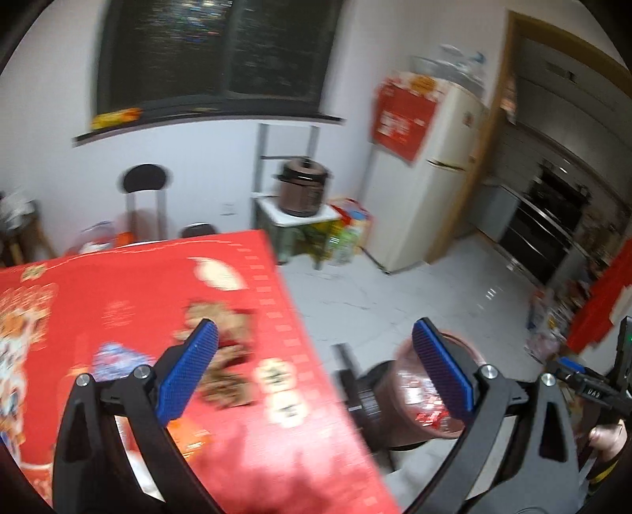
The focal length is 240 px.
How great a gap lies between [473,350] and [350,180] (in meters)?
1.573

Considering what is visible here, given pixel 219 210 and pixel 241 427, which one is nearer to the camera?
pixel 241 427

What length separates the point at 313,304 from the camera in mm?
1402

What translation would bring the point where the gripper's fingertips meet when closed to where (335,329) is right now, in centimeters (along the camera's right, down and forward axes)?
(10.8, 38.1, 115.9)

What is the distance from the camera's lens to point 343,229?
1.592m

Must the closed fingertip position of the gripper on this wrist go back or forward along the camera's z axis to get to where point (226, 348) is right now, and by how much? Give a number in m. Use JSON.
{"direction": "forward", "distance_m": 0.173}

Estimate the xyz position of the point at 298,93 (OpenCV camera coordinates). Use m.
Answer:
(-0.112, -1.032, 1.319)

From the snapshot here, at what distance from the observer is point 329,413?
0.294m

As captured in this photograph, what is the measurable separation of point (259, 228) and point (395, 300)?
102.0cm

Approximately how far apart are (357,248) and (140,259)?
1.629m

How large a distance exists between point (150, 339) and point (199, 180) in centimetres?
112.2

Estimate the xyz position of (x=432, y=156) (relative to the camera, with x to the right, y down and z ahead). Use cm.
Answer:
(65.8, -54.9, 118.4)

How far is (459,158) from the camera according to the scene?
1282mm

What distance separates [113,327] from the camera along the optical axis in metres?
0.307

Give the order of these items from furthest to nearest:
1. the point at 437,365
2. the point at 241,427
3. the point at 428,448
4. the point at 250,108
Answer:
the point at 250,108 > the point at 428,448 > the point at 241,427 > the point at 437,365

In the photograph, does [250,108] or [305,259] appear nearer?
[250,108]

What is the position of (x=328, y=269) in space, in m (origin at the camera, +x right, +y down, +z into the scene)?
(0.083, 0.107, 1.656)

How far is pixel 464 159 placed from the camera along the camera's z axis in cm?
131.5

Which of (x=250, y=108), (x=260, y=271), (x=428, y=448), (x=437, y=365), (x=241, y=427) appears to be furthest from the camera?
(x=250, y=108)

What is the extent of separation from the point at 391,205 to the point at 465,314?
0.989m

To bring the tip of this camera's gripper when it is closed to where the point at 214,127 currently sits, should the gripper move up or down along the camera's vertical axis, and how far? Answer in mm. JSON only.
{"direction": "up", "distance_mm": 695}

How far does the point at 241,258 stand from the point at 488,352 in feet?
5.575

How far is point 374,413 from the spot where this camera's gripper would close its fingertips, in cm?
24.1

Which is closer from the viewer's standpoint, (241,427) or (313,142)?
(241,427)

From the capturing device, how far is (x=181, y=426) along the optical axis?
0.227 meters

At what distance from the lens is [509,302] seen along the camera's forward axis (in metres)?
1.747

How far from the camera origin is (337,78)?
1.227m
